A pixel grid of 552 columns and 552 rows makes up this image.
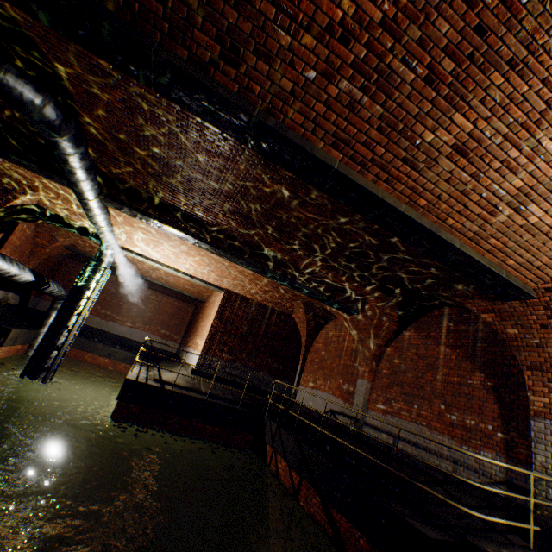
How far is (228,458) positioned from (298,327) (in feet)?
21.3

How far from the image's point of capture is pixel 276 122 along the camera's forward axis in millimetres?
3516

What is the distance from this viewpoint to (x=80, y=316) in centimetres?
1034

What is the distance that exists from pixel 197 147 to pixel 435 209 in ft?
13.3

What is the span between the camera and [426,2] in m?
2.36

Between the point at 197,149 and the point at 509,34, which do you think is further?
the point at 197,149

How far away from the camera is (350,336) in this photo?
11422 millimetres

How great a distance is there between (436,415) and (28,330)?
52.7 ft

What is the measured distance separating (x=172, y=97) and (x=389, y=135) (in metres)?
2.77

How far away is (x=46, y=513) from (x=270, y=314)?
403 inches

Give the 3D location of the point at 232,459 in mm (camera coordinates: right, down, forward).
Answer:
(-1524, 6412, 9656)

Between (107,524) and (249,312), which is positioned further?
(249,312)

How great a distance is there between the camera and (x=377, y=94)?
3061 millimetres

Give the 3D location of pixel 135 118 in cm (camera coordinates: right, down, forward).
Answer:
(-239, -268, 470)

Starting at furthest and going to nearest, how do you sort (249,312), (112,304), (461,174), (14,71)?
(112,304), (249,312), (14,71), (461,174)

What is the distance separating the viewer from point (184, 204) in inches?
273

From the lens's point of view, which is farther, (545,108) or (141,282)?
(141,282)

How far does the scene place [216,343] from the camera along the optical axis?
40.5 feet

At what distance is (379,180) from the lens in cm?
396

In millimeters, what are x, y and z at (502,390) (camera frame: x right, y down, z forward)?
(4986, 2517, 6078)

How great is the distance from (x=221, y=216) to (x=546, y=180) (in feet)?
19.6

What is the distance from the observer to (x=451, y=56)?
8.65ft

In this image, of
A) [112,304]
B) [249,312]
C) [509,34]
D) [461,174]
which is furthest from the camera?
[112,304]
